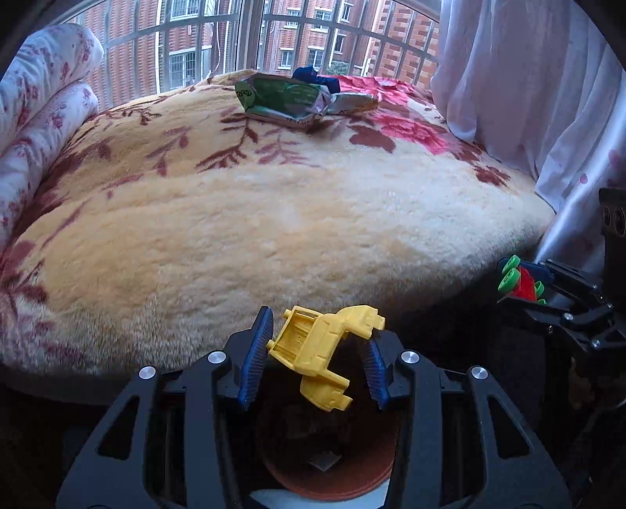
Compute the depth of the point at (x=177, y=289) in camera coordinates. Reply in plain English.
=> From the viewpoint of this photo, the point at (x=177, y=289) is 136 mm away.
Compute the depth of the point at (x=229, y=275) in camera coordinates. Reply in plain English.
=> From the viewpoint of this photo, the point at (x=229, y=275) is 150 mm away.
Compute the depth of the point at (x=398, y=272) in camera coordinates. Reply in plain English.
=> From the viewpoint of this photo, the point at (x=398, y=272) is 174 mm away.
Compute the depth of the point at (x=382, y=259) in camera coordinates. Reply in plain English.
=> From the viewpoint of this photo, the point at (x=382, y=259) is 173 mm away.
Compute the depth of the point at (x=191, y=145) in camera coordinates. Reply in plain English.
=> From the viewpoint of this photo, the point at (x=191, y=145) is 270 mm away.
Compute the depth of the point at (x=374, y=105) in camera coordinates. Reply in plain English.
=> From the viewpoint of this photo, the point at (x=374, y=105) is 402 mm away.
